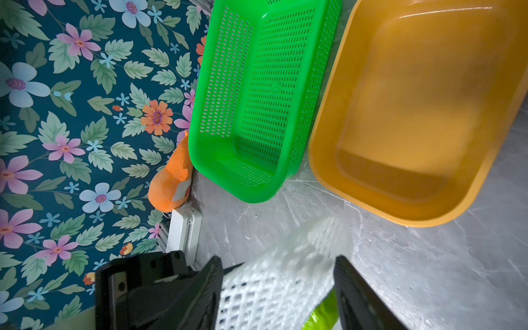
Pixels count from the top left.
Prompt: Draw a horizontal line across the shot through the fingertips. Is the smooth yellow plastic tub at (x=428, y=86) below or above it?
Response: above

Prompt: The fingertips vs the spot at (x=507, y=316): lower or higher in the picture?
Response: higher

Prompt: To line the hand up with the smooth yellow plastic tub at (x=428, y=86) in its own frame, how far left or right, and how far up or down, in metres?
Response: 0.187 meters right, 0.063 meters up

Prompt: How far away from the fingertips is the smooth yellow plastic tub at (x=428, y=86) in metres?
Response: about 0.265 meters

